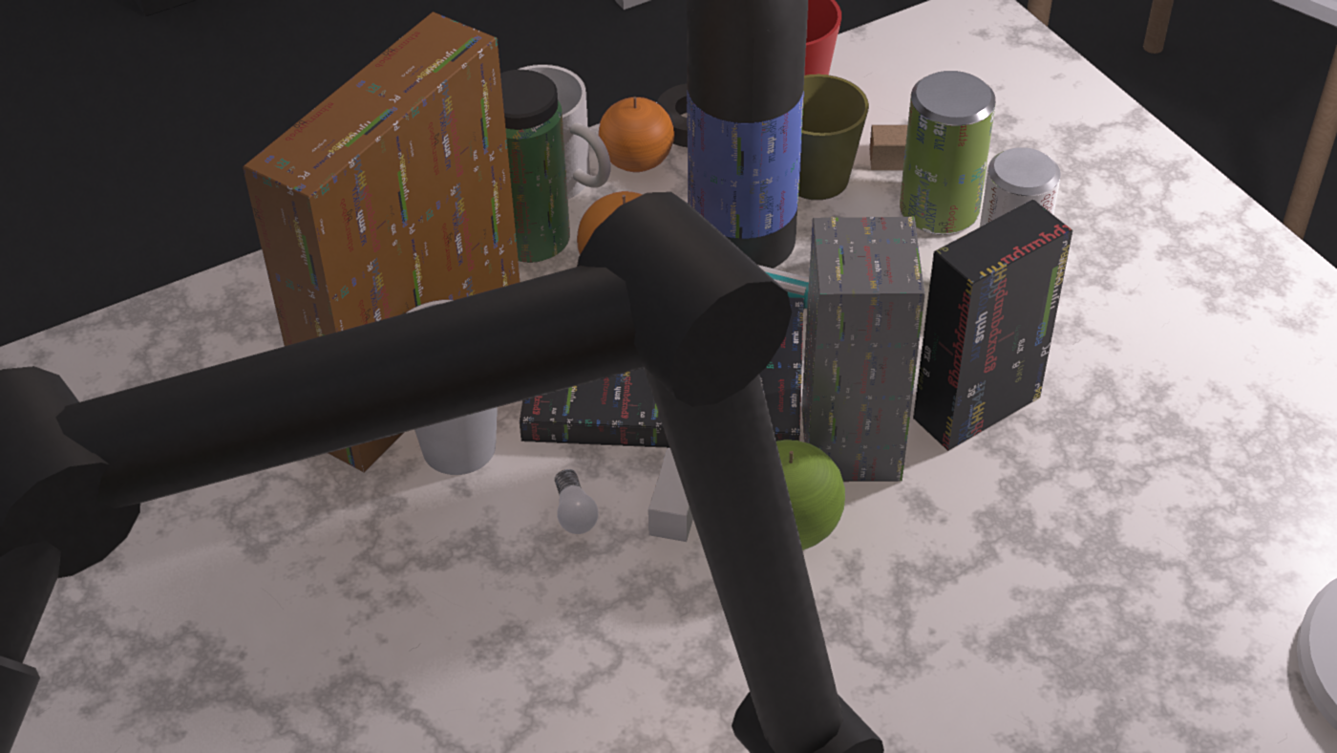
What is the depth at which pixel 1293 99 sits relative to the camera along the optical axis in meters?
2.652

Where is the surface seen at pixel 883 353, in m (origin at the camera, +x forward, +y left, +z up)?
(1.263, -0.144, 0.016)

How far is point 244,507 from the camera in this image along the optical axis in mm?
1352

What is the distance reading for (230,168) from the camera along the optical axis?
8.455 ft

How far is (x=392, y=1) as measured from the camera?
9.303ft

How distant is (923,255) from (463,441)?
421 mm

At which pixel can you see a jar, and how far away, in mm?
(536, 164), 1442 mm

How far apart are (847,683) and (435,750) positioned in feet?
0.891

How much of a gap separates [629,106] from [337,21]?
1.355m

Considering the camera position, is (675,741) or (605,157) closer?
(675,741)

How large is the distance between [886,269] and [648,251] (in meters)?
0.557

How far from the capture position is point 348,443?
28.45 inches

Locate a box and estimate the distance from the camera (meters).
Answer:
(390,193), 1.253 meters

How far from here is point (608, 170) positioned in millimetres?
1529

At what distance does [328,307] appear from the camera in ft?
4.100

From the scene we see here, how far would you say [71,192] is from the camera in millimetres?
2547

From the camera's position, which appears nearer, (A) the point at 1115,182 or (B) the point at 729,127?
(B) the point at 729,127

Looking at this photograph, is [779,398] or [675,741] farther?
[779,398]

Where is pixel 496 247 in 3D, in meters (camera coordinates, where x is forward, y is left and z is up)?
(1.403, 0.128, 0.096)
